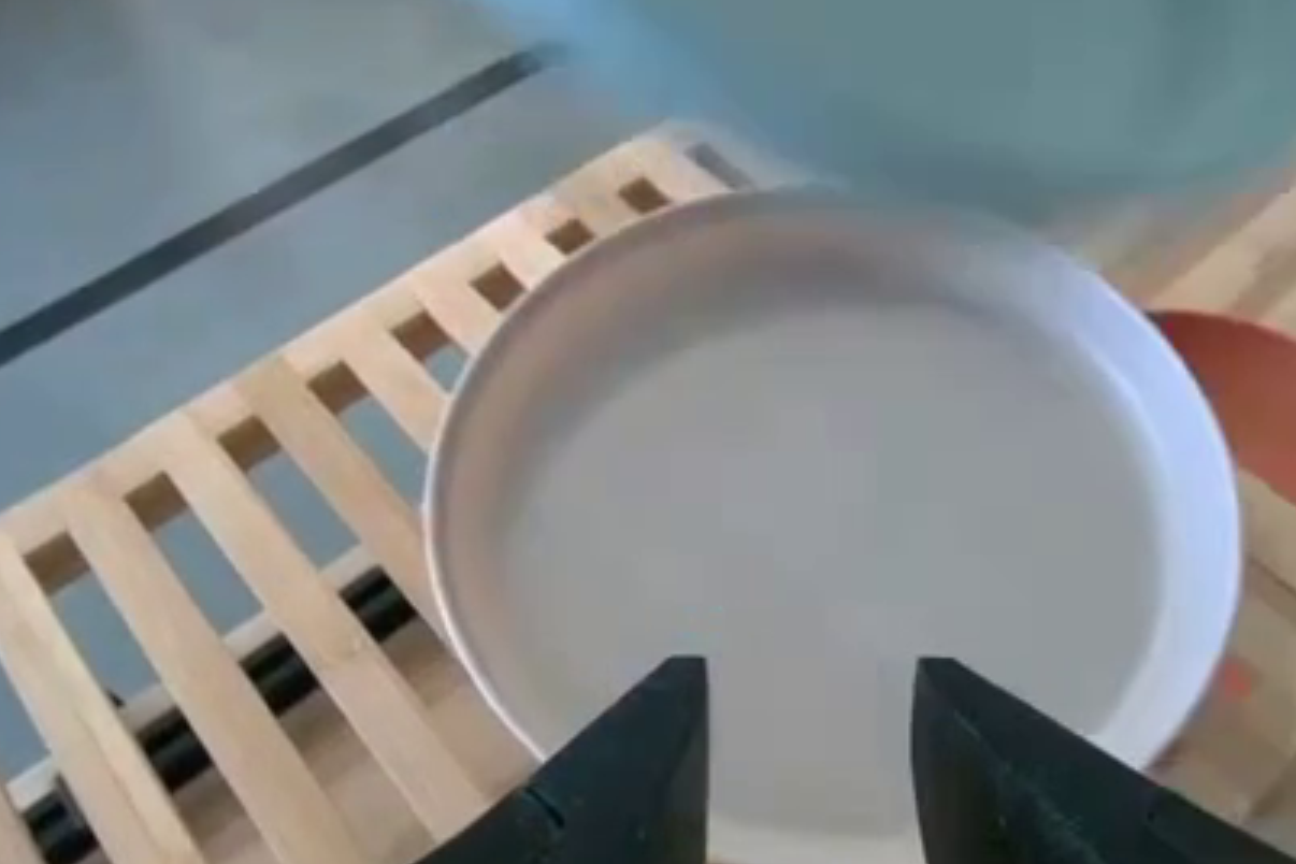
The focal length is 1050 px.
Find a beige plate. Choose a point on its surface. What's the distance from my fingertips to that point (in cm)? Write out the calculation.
Where the fingertips would meet: at (825, 707), depth ≈ 11.0 cm
Beige plate: at (817, 549), depth ≈ 25.2 cm
Forward = object depth - fingertip depth = 25.2 - 11.0 = 14.2 cm
Right of the fingertips ≈ 1.1 cm
Down from the fingertips ≈ -1.3 cm
Distance = sqrt(forward^2 + right^2 + down^2) = sqrt(14.2^2 + 1.1^2 + (-1.3)^2) = 14.3 cm
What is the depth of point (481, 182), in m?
1.779
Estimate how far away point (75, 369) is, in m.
1.581
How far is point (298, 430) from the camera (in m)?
0.275
